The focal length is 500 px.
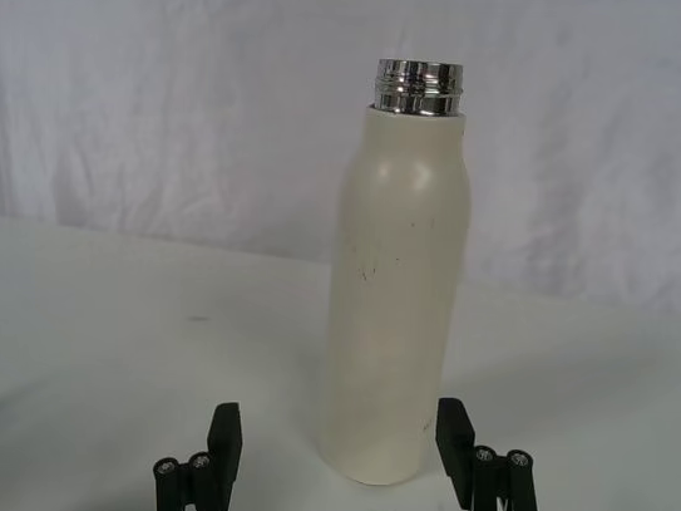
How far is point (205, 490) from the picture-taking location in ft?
0.466

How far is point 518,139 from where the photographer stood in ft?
1.810

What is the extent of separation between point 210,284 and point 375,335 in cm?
32.7

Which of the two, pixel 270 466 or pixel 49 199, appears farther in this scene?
pixel 49 199

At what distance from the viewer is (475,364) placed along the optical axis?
1.379 feet

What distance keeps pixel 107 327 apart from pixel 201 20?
356 mm

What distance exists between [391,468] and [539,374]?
0.190 metres

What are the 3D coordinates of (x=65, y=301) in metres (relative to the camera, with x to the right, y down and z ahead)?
(-0.269, 0.046, 0.471)

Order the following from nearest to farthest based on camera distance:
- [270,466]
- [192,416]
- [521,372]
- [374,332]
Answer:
[374,332] < [270,466] < [192,416] < [521,372]

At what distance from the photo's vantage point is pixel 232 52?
560mm

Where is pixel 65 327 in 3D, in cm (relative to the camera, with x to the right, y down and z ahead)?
(-24.5, 6.4, 42.9)

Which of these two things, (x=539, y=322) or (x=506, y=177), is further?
(x=506, y=177)

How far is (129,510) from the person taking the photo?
26.1 cm

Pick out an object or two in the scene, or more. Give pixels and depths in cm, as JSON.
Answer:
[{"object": "thermos", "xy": [396, 305], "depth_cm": 23.6}]

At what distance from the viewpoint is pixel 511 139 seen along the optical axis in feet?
1.813

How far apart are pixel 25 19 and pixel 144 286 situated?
37.8 cm

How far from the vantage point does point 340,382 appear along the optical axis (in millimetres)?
269

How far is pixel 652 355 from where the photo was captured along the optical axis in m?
0.455
